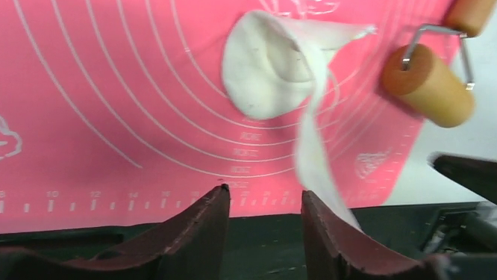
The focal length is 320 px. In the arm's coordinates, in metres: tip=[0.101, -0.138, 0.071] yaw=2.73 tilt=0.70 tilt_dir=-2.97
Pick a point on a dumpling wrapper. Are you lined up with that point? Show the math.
Dumpling wrapper: at (280, 49)
Spot straight below the gripper: (206, 142)
Error right in the image ≈ 0.049 m
Error up in the image ≈ 0.051 m
Image right, in the arm's axes = (cos(yaw), sin(yaw)) = (cos(2.73), sin(2.73)) = (-0.916, 0.400)
Image up, in the arm's axes = (-sin(yaw), cos(yaw)) = (-0.400, -0.916)
Move = error right × image right + error up × image up = 0.049 × (-0.916, 0.400) + 0.051 × (-0.400, -0.916) = (-0.065, -0.027) m
New position = tip + move = (0.101, -0.138) + (-0.065, -0.027) = (0.036, -0.165) m
Length of the move = √((-0.065)² + (-0.027)²) = 0.070 m
Lined up (within 0.02 m)? 0.070 ≥ 0.02, so no
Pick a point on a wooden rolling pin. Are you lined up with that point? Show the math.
Wooden rolling pin: at (422, 84)
Spot straight below the gripper: (206, 142)
Error right in the image ≈ 0.148 m
Error up in the image ≈ 0.022 m
Image right, in the arm's axes = (cos(yaw), sin(yaw)) = (cos(2.73), sin(2.73)) = (-0.916, 0.400)
Image up, in the arm's axes = (-sin(yaw), cos(yaw)) = (-0.400, -0.916)
Move = error right × image right + error up × image up = 0.148 × (-0.916, 0.400) + 0.022 × (-0.400, -0.916) = (-0.144, 0.039) m
New position = tip + move = (0.101, -0.138) + (-0.144, 0.039) = (-0.043, -0.099) m
Length of the move = √((-0.144)² + 0.039²) = 0.149 m
Lined up (within 0.02 m)? 0.149 ≥ 0.02, so no
